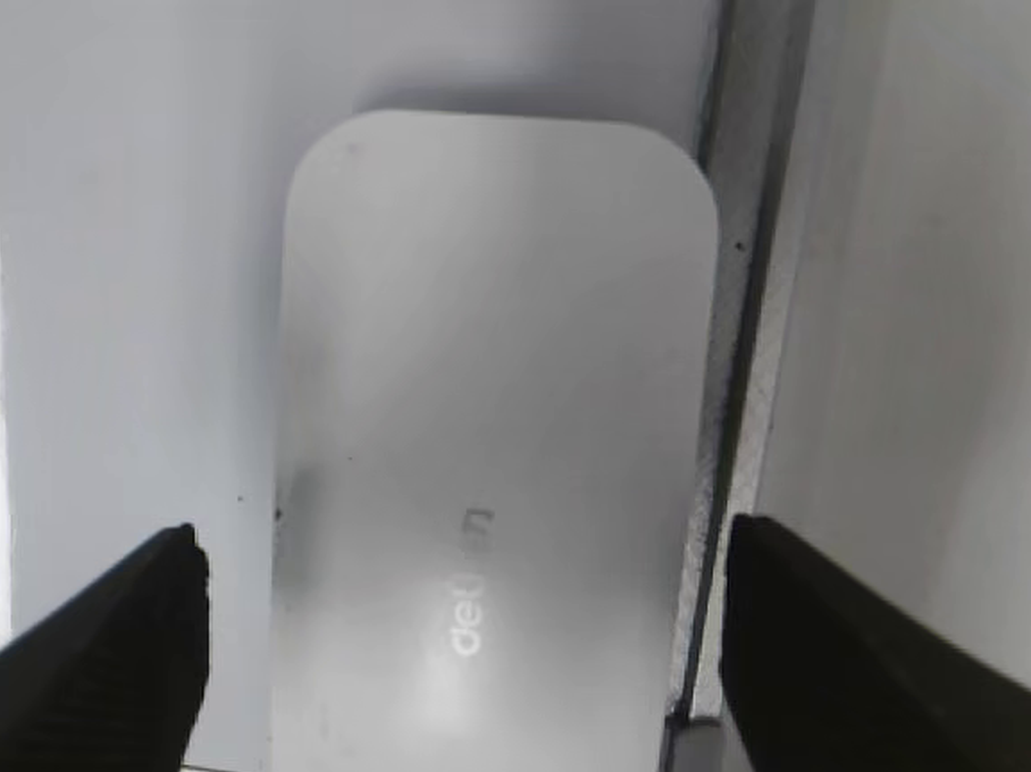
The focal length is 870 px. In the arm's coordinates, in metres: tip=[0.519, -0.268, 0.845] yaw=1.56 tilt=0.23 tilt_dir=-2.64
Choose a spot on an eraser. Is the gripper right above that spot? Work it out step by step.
Eraser: at (494, 483)
Where the gripper would land: (472, 532)
Gap right in the image ≈ 0.004 m
Gap up in the image ≈ 0.008 m
Image right, in the arm's axes = (cos(yaw), sin(yaw)) = (cos(1.56), sin(1.56)) = (0.011, 1.000)
Image up, in the arm's axes = (-sin(yaw), cos(yaw)) = (-1.000, 0.011)
Move = gap right × image right + gap up × image up = 0.004 × (0.011, 1.000) + 0.008 × (-1.000, 0.011) = (-0.008, 0.004) m
New position = tip + move = (0.519, -0.268) + (-0.008, 0.004) = (0.511, -0.264) m
Length of the move = √((-0.008)² + 0.004²) = 0.009 m
Lined up (within 0.02 m)? 0.009 < 0.02, so yes
